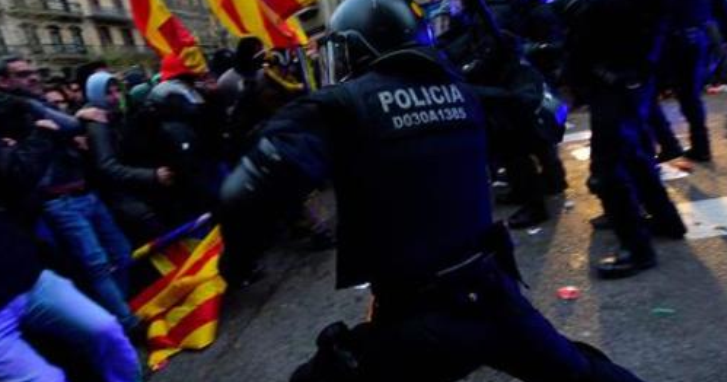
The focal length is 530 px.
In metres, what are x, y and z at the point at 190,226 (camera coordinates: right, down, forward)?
(-1.45, 0.29, 4.34)

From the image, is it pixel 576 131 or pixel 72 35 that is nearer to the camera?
pixel 576 131

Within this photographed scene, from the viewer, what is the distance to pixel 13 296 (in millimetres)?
2254

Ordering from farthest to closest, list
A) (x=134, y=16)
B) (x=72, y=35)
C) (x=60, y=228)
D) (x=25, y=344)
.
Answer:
1. (x=72, y=35)
2. (x=134, y=16)
3. (x=60, y=228)
4. (x=25, y=344)

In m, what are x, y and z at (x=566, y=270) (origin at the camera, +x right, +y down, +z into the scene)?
(1.36, 0.53, 3.68)

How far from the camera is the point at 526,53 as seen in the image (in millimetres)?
3887

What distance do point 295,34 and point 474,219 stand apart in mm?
3647

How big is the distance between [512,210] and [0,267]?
4.11 m

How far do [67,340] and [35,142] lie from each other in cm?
103

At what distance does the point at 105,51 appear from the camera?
49.1m

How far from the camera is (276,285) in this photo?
447 cm

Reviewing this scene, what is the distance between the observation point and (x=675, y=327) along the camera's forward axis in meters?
2.81

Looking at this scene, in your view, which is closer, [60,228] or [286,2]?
[60,228]

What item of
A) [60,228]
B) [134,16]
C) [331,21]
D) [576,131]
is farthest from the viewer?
[576,131]

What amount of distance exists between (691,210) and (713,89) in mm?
4811

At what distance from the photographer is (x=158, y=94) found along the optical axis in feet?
13.3

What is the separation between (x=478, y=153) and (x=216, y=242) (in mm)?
2820

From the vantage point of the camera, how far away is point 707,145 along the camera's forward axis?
512 centimetres

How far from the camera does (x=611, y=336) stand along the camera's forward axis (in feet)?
9.35

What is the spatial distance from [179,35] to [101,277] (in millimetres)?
2252

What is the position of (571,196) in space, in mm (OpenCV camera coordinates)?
(1915, 39, 4999)

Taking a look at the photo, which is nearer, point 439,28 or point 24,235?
point 24,235

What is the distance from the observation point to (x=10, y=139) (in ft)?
9.68
